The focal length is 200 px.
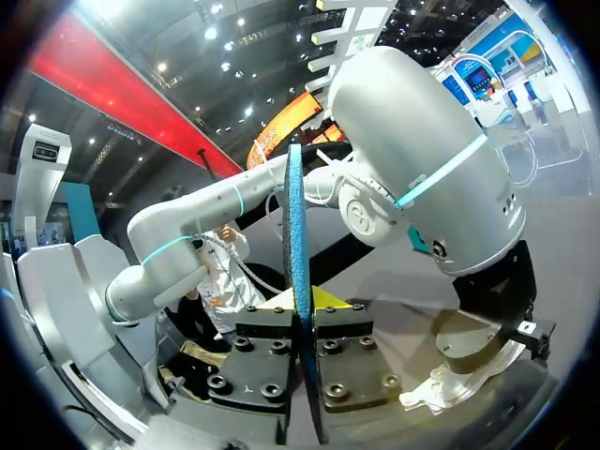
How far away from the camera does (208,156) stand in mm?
6306

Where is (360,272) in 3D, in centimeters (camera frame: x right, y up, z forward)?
(24.9, -25.1, 84.1)

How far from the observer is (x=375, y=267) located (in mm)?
791

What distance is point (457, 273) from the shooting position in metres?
0.109

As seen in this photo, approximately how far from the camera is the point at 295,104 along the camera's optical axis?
6314 millimetres

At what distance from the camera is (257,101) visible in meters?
5.654

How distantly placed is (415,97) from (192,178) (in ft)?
24.124

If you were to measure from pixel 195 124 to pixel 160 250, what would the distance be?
643.6 cm

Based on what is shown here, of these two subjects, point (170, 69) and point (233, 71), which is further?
point (233, 71)

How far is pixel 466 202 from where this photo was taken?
0.294 feet

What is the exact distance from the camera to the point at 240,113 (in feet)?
18.826

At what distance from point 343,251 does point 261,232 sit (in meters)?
1.153

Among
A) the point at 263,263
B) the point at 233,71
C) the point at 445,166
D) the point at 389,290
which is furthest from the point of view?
the point at 233,71

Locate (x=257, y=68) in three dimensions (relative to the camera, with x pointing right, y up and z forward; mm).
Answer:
(-1361, 4242, 4475)

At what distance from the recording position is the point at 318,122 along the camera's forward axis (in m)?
6.606

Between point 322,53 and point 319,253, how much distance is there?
613.7 cm

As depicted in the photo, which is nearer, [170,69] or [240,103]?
[170,69]
